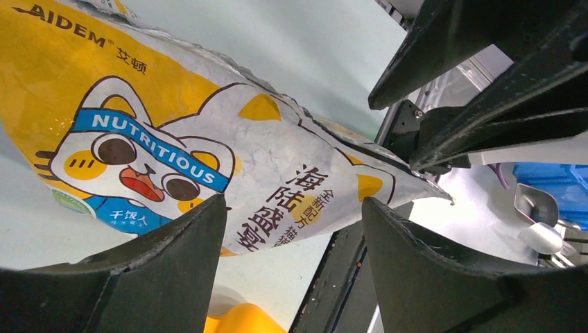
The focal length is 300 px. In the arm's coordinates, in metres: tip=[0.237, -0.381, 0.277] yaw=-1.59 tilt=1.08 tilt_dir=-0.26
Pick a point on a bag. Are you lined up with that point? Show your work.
Bag: at (263, 166)
Where the gripper would land, going straight down: (250, 205)
Gap right in the image: about -0.001 m
Gap up in the image: about 0.024 m
Image right, in the arm's axes = (cos(yaw), sin(yaw)) = (cos(-1.59), sin(-1.59)) = (-0.019, -1.000)
Image up, in the arm's axes = (-sin(yaw), cos(yaw)) = (1.000, -0.019)
Move = gap right * image right + gap up * image up = -0.001 * (-0.019, -1.000) + 0.024 * (1.000, -0.019) = (0.024, 0.001) m
Target = tip + move = (0.237, -0.381) + (0.024, 0.001) = (0.261, -0.380) m
Length of the move = sqrt(0.024^2 + 0.001^2) = 0.024 m
Lined up (within 0.02 m)? 0.024 >= 0.02, so no
